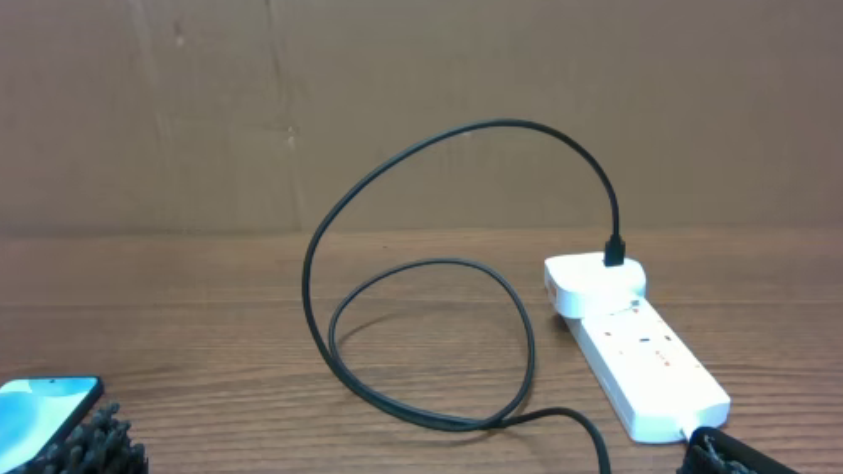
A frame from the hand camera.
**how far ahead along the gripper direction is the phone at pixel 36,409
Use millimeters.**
Approximately 218 millimeters.

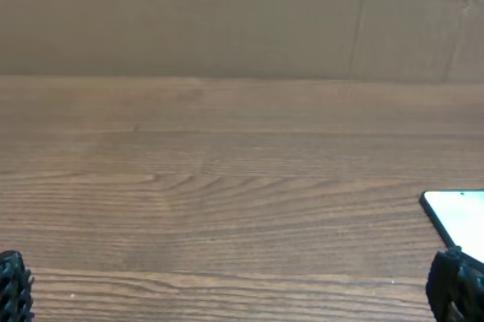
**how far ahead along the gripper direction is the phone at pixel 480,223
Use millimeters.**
Approximately 193 millimeters.

